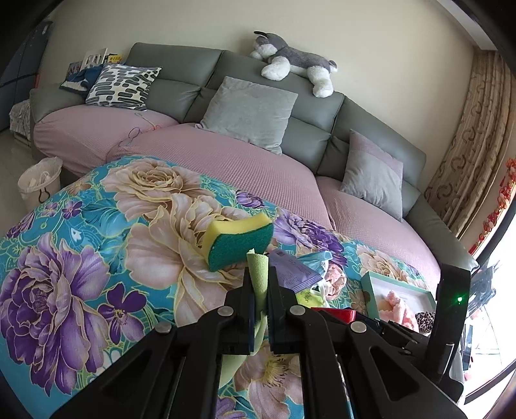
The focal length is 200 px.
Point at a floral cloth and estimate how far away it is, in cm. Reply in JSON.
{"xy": [106, 261], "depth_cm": 20.6}
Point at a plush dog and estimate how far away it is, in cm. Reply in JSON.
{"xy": [283, 58], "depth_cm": 84.1}
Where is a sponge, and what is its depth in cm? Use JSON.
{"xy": [228, 242], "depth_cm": 23.8}
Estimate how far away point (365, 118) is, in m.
0.942
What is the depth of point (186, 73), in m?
0.878
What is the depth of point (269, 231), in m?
0.274
